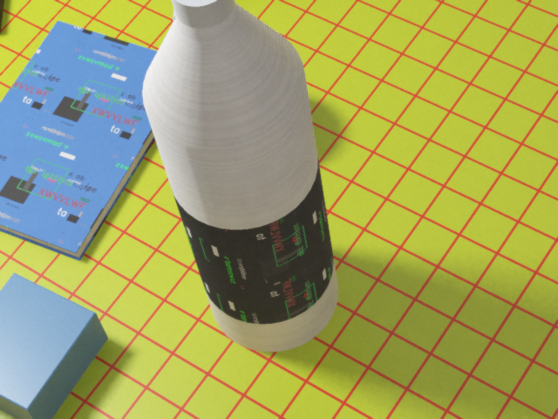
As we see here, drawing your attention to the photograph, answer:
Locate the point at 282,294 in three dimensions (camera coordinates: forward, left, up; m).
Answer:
(0.803, -0.002, -0.053)

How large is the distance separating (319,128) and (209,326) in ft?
0.584

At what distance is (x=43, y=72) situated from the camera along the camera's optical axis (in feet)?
3.296

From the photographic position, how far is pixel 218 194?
70.6 centimetres

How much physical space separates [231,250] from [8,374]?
186mm

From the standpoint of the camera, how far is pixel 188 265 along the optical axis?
90.9 centimetres

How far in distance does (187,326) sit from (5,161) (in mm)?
198

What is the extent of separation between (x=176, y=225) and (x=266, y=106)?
278mm

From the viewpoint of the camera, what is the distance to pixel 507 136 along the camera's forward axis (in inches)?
36.89

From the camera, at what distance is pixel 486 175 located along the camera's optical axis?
0.921 m

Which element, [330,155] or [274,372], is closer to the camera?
[274,372]

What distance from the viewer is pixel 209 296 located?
0.841m

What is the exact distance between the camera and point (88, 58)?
100.8 cm

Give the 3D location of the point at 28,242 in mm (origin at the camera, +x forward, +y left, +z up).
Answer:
(935, 181, -24)

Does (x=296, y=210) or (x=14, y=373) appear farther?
(x=14, y=373)

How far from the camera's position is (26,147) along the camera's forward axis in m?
0.967

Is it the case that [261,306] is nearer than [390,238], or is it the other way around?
[261,306]
